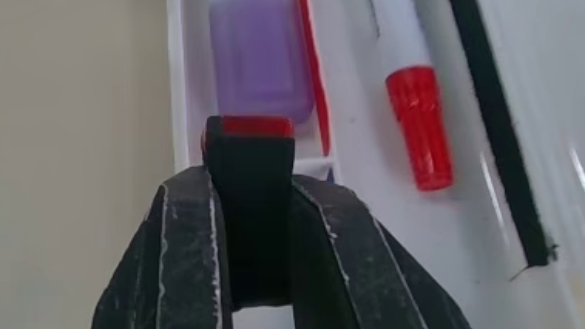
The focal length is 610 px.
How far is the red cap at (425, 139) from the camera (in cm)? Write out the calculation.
Physical span ≈ 3.3 cm
Edges: (408, 68), (438, 189)
Span in the image = sqrt((438 - 408)^2 + (189 - 68)^2) = 125 px
Distance = focal length * physical span / span in the image = 610 * 3.3 / 125 = 16.1 cm
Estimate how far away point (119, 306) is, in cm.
6.5
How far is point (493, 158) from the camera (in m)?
0.166
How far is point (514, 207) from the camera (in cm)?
15.8
